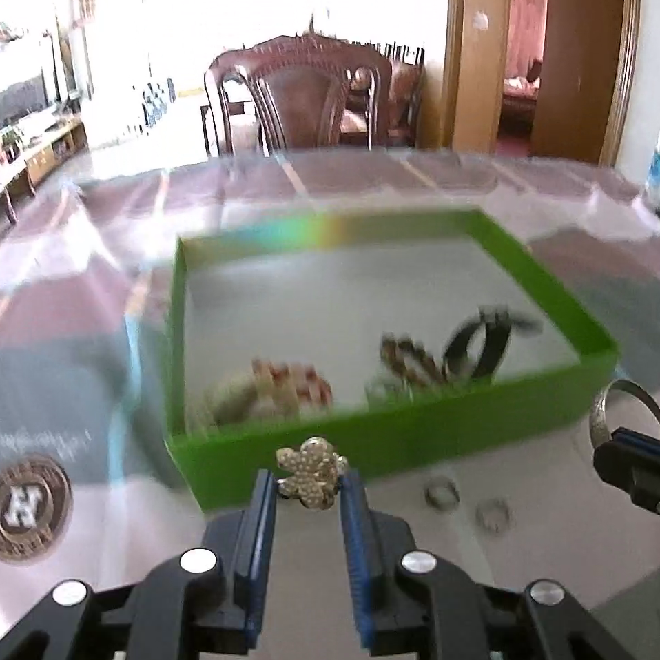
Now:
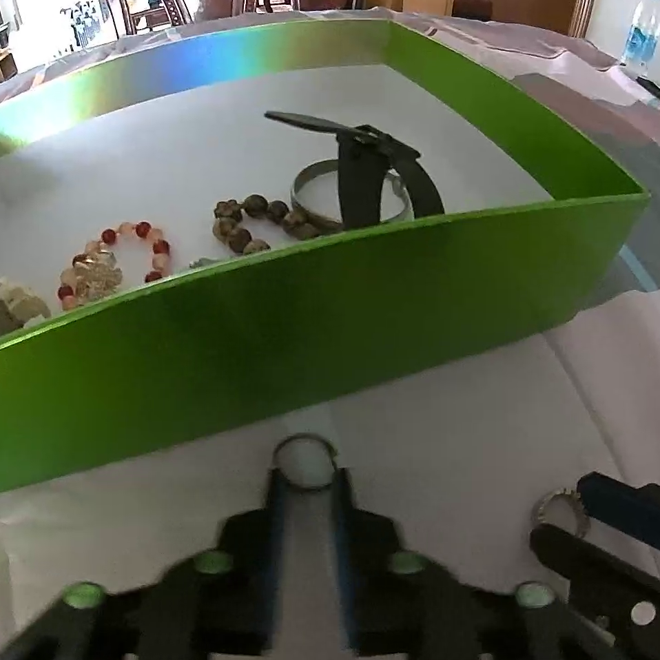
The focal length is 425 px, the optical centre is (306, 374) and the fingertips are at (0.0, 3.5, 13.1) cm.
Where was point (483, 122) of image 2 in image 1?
[533, 295]
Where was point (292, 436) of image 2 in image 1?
[433, 478]
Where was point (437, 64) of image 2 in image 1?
[506, 250]
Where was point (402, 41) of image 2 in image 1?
[483, 227]
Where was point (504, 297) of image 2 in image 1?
[544, 407]
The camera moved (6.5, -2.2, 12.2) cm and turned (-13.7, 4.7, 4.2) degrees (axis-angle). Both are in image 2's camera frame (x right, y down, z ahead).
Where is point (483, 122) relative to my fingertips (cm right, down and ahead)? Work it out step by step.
In image 1: (533, 295)
Lens distortion: too large to triangulate
Estimated depth: about 17.0 cm
Right of the camera: about 8.8 cm
Down from the camera: about -12.5 cm
From the fingertips = (right, down, depth) - fingertips = (8.8, -12.5, 17.0) - (0.0, 3.5, 13.1) = (8.8, -16.0, 3.9) cm
Between the fingers? no
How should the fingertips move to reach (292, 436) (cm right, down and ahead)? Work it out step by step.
In image 1: (433, 478)
Lens distortion: too large to triangulate
Estimated depth: about 14.0 cm
Right of the camera = (x - centre x) * depth / focal length = (292 - 306) * 14.0 / 425 = -0.5 cm
Down from the camera = (y - centre y) * depth / focal length = (436 - 374) * 14.0 / 425 = 2.0 cm
From the fingertips = (right, down, depth) - fingertips = (-0.5, 2.0, 14.0) - (0.0, 3.5, 13.1) = (-0.5, -1.5, 0.9) cm
Between the fingers? maybe
